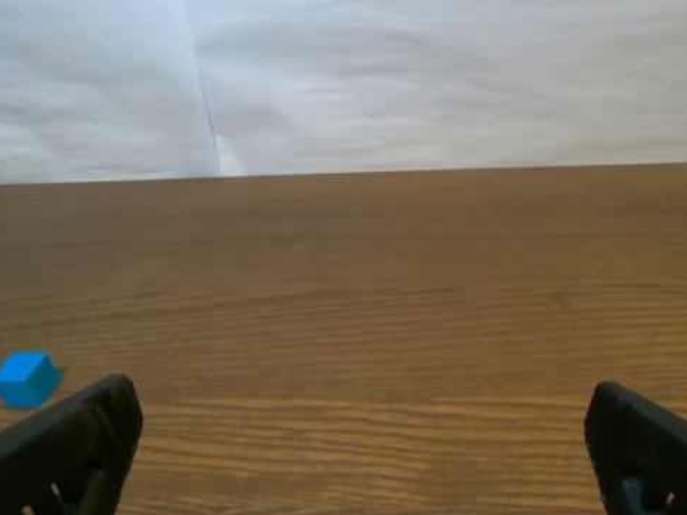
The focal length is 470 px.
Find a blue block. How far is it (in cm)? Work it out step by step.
Pixel: (23, 381)
Edges: (6, 359), (46, 400)
Size in the image = sqrt((46 - 6)^2 + (400 - 359)^2) = 57 px
Physical size ≈ 3.9 cm
Depth = focal length * physical size / size in the image = 470 * 3.9 / 57 = 32.2 cm
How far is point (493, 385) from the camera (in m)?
0.318
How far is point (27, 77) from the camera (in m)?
0.582
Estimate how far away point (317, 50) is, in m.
0.545
